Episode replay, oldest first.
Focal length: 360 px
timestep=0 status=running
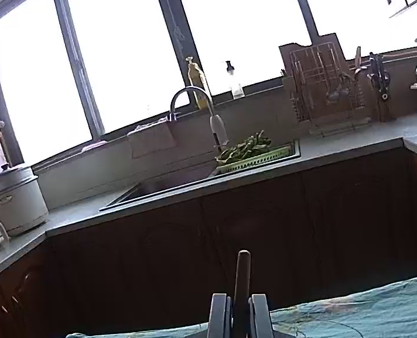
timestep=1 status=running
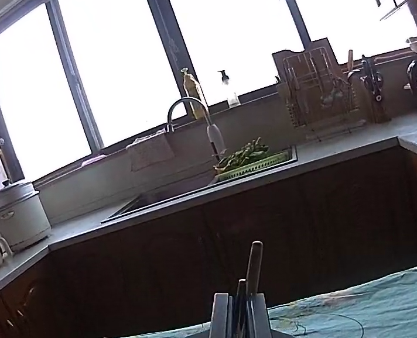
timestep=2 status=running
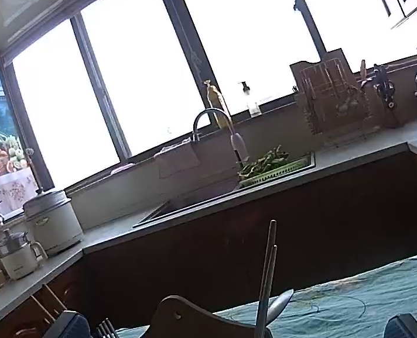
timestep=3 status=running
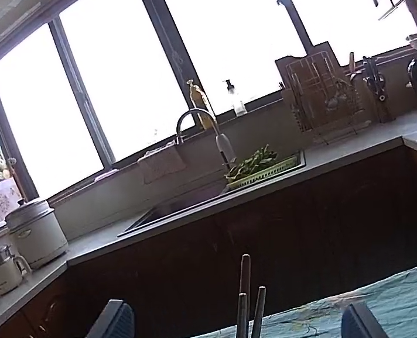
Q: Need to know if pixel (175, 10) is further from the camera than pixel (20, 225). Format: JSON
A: {"estimate": true}
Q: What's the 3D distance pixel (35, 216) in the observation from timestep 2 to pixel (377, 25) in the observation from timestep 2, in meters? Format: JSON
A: {"estimate_m": 2.07}
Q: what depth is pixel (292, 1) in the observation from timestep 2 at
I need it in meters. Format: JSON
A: {"estimate_m": 1.84}
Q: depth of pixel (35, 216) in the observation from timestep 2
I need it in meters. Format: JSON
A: {"estimate_m": 1.65}
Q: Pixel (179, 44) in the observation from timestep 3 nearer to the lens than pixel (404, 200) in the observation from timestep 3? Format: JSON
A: {"estimate": false}
